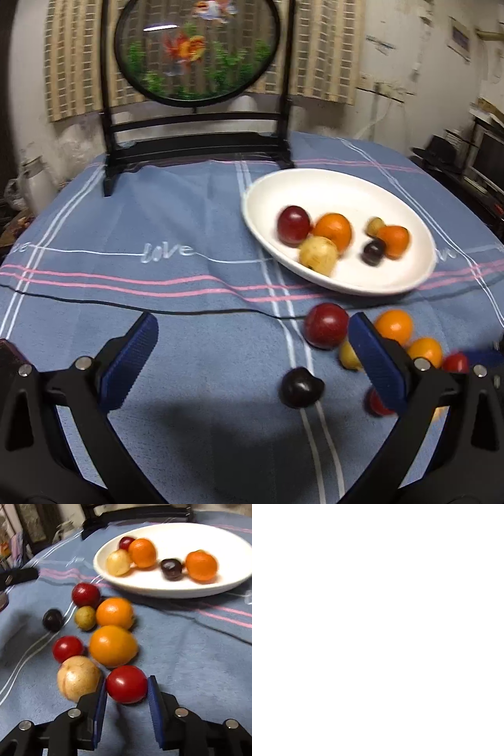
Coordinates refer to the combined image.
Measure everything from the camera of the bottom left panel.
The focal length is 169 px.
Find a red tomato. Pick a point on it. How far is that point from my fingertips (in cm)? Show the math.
Where the fingertips would meet: at (129, 684), depth ≈ 12.9 cm
Red tomato: at (127, 684), depth ≈ 11.2 cm
Ahead = object depth - fingertip depth = 11.2 - 12.9 = -1.7 cm
Right of the fingertips ≈ -0.2 cm
Down from the fingertips ≈ -0.5 cm
Total distance = √(ahead² + right² + down²) = √((-1.7)² + (-0.2)² + (-0.5)²) = 1.8 cm
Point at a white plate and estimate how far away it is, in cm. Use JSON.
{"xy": [235, 541], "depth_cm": 21.2}
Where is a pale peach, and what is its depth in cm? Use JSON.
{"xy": [78, 677], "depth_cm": 12.5}
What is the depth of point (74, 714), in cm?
7.5
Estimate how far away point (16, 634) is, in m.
0.225
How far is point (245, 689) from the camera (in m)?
0.107
